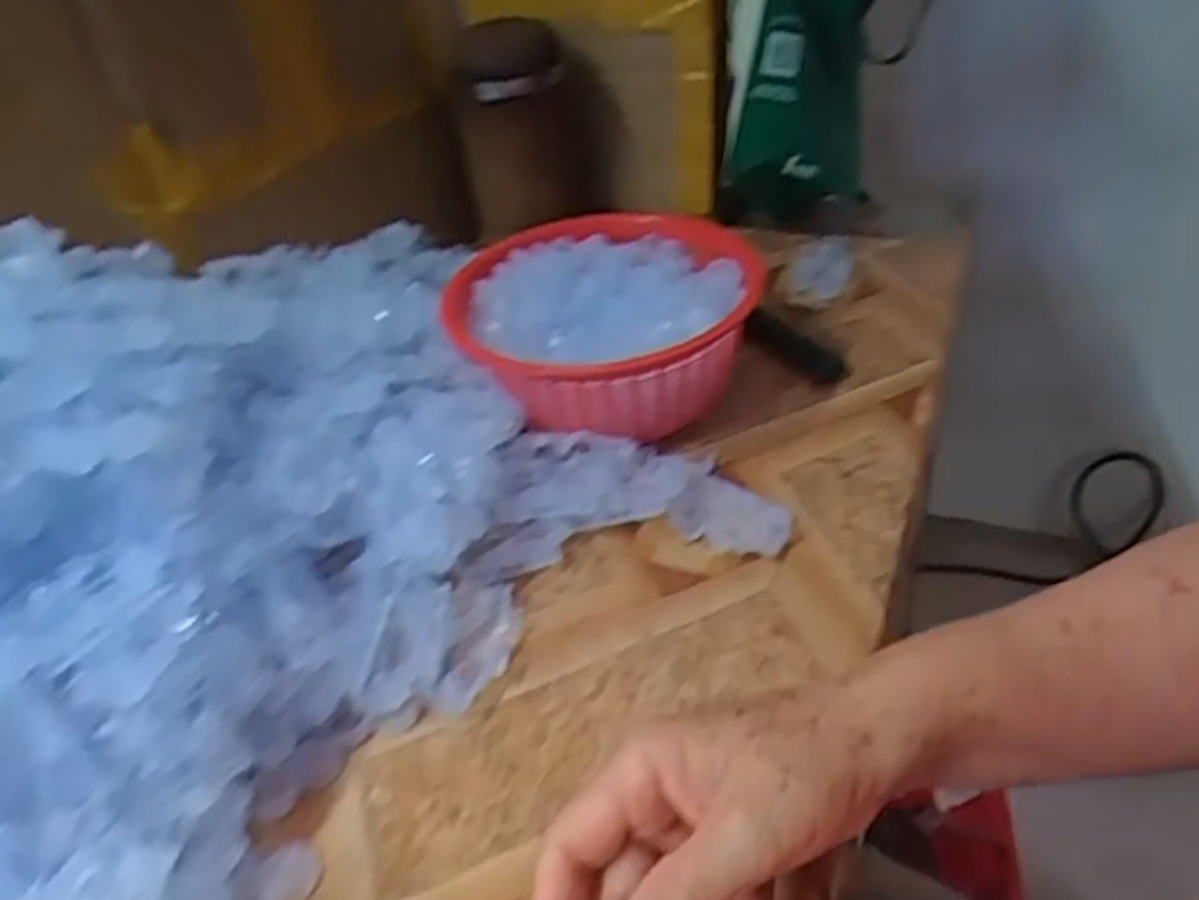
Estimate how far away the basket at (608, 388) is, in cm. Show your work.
Opposite edges: (441, 296), (762, 296)
Real span ≈ 19.9 cm
Apparent span = 762 - 441 = 321 px
Focal length ≈ 920 px
Distance from the camera = focal length × real span / apparent span = 920 × 19.9 / 321 = 57.0 cm
